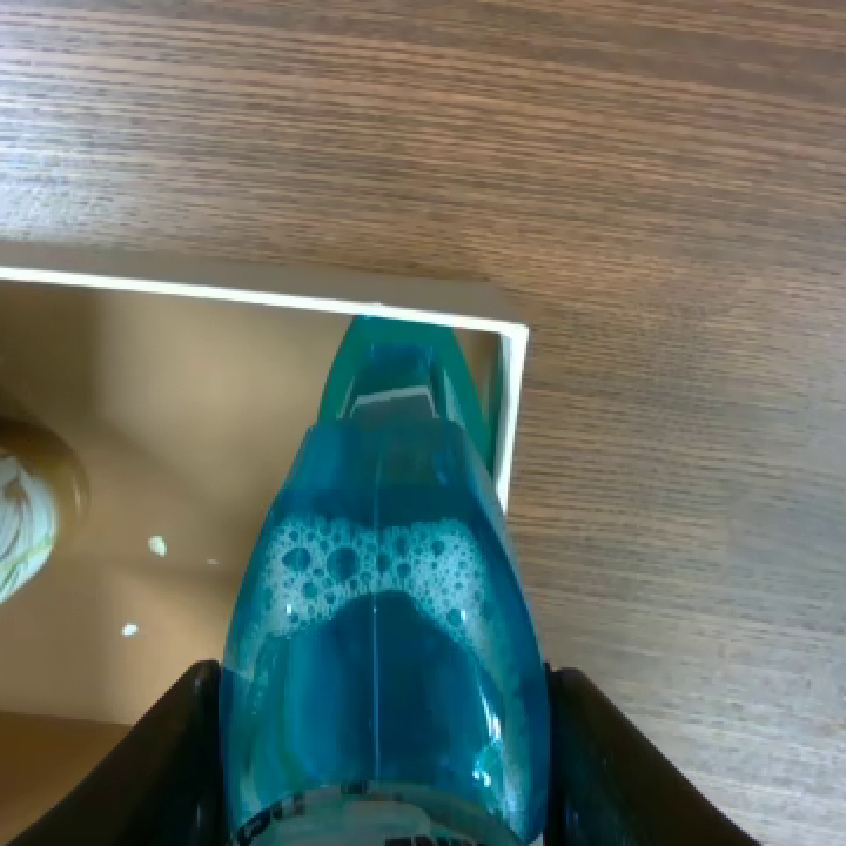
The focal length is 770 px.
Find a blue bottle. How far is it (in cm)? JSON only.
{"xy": [381, 706], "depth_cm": 7.1}
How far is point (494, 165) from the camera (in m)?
0.240
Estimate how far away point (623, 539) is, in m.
0.268
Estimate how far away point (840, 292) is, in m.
0.244
